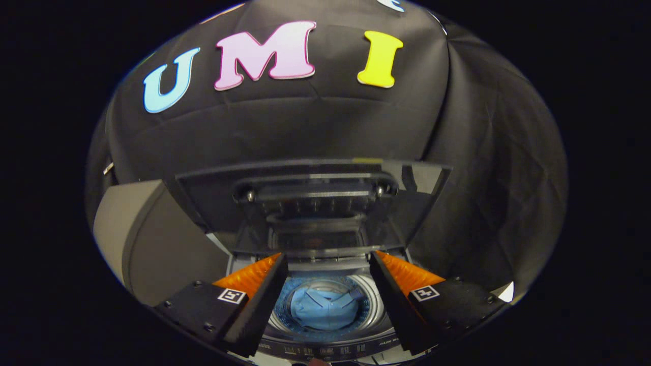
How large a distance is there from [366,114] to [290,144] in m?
0.318

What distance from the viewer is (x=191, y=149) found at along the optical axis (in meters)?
0.500

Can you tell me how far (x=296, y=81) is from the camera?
16.98 inches

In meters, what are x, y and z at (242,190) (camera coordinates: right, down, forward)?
(-0.103, 0.001, 0.181)

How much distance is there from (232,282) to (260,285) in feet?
0.070

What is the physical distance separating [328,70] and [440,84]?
493 millimetres

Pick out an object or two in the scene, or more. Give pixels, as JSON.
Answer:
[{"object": "washing machine", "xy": [325, 350]}, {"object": "blue clothes", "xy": [323, 307]}, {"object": "raised lid", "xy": [313, 203]}]

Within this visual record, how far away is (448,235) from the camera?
620 millimetres

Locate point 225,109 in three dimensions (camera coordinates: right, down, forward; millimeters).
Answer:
(-369, -331, 439)

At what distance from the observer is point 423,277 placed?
0.287 ft

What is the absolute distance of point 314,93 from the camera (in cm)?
47.5

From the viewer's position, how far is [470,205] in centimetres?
50.2

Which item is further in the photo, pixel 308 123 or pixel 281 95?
pixel 308 123

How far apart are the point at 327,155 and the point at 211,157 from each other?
496mm

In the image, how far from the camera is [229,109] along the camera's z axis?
44.6cm

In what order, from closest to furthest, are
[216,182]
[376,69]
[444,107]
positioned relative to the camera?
[216,182]
[376,69]
[444,107]

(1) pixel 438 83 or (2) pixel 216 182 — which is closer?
(2) pixel 216 182

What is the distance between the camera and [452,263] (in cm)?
57.7
